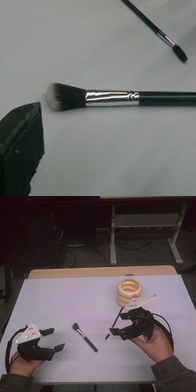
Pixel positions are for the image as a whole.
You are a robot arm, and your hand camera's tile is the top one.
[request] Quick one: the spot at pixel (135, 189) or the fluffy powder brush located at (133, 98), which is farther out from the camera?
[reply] the fluffy powder brush located at (133, 98)
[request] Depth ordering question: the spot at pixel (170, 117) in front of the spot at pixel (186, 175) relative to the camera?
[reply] nope
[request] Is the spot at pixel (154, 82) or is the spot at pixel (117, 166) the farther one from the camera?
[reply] the spot at pixel (154, 82)
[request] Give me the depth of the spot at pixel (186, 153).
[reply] 18.6 centimeters
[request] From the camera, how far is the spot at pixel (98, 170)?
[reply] 17.7 centimeters
